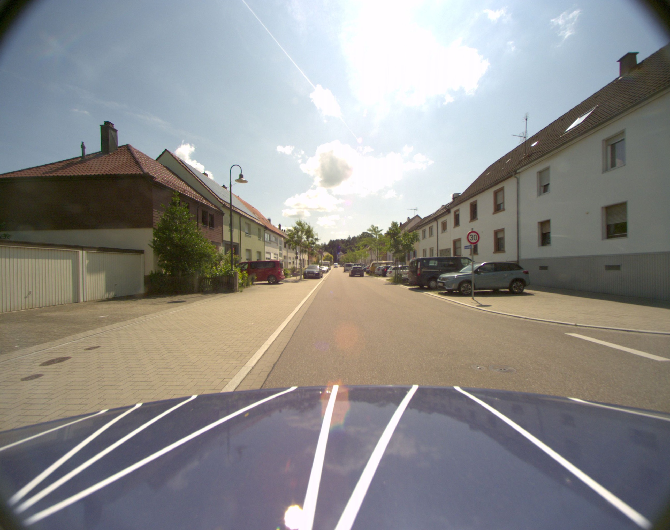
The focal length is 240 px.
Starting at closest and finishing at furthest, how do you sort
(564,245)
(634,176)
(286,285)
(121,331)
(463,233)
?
1. (121,331)
2. (634,176)
3. (564,245)
4. (286,285)
5. (463,233)

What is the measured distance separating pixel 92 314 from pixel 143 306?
1607mm

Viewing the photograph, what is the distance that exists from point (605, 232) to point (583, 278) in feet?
7.53

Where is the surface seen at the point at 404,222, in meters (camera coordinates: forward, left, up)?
(58.62, -17.03, 11.26)

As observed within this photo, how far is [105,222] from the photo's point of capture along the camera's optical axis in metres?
12.8

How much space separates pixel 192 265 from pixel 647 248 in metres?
20.5

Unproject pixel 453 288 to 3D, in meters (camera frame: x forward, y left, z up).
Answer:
(11.27, -5.62, -0.98)

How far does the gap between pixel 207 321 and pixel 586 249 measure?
1682 cm

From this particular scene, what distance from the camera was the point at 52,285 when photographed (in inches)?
349

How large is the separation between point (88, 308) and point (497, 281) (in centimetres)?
1737

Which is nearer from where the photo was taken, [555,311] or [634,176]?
[555,311]

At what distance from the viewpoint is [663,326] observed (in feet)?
20.0

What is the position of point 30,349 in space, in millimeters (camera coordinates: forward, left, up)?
(4629, 6014, -1614)

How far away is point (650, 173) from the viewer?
9.04 meters

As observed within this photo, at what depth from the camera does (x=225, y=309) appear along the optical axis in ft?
28.6

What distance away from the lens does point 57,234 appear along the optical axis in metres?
12.9

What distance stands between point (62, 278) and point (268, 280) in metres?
10.6

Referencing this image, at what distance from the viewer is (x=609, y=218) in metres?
10.6

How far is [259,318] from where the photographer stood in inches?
290

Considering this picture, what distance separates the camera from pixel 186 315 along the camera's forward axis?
7.65 metres

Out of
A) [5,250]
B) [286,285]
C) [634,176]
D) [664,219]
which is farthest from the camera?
[286,285]

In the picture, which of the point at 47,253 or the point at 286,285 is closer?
the point at 47,253

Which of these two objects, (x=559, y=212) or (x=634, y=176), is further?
(x=559, y=212)
